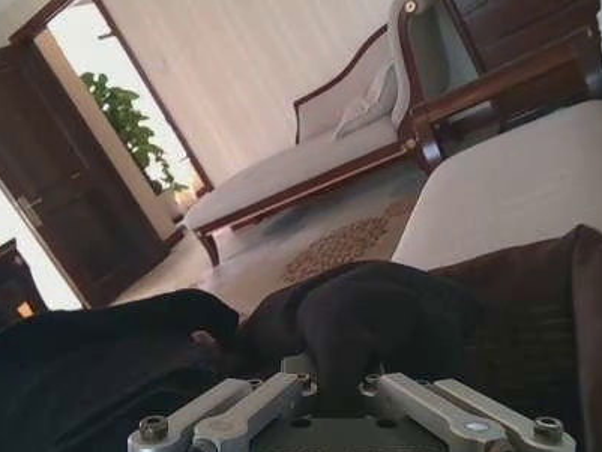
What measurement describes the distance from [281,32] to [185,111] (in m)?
0.924

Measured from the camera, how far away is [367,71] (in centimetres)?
342.4

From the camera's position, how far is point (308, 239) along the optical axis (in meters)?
3.179

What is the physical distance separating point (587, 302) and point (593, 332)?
0.104 ft

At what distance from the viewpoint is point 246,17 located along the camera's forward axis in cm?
367.3

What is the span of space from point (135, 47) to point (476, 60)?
2.336 meters

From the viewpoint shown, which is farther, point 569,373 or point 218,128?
point 218,128

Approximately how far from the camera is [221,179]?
4.251m

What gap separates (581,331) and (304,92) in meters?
3.550

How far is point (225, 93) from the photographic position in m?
3.948

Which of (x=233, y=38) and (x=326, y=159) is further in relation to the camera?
(x=233, y=38)

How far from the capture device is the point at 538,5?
268.0 centimetres

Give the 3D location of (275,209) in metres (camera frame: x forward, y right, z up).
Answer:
(3.518, -0.151, 0.097)

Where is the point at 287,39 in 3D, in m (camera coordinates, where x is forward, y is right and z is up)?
(3.646, -0.083, 1.149)

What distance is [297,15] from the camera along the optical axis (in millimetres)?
3559

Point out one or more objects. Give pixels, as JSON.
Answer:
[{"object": "black T-shirt", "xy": [203, 350]}]

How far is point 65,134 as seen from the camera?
4.436 m

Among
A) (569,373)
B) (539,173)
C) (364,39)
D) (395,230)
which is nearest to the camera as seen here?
(569,373)
